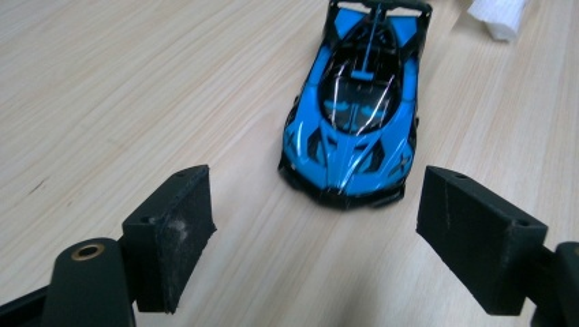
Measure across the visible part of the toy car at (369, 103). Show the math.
Actual size ≈ 6.3 cm
Opposite edges: (300, 94), (415, 109)
Size in pixels = √((415 - 300)² + (109 - 94)²) = 116 px
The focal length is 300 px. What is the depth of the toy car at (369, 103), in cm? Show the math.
Distance from the camera = focal length × actual size / size in pixels = 300 × 6.3 / 116 = 16.3 cm
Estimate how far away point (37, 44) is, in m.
0.251
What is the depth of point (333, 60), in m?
0.176
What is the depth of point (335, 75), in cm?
16.9
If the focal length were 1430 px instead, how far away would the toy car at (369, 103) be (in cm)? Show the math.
Distance from the camera = focal length × actual size / size in pixels = 1430 × 6.3 / 116 = 77.7 cm
